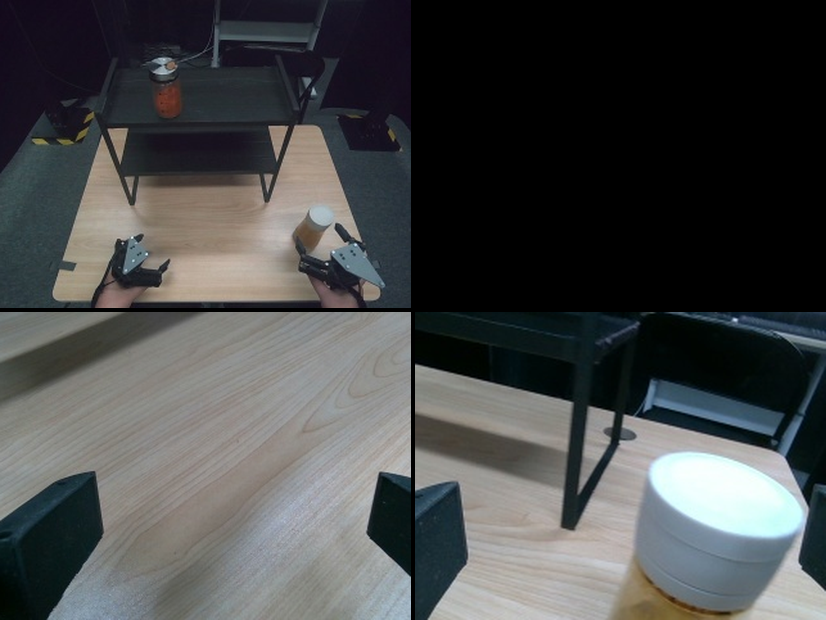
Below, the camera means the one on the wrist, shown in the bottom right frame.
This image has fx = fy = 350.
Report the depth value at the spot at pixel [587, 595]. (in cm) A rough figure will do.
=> 25
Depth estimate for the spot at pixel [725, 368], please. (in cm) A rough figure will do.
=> 98
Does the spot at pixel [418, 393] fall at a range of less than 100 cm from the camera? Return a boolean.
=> true
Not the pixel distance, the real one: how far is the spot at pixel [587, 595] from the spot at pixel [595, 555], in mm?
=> 44
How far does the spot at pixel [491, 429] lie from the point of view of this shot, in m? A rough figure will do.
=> 0.47
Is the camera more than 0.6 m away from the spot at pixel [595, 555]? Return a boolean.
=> false
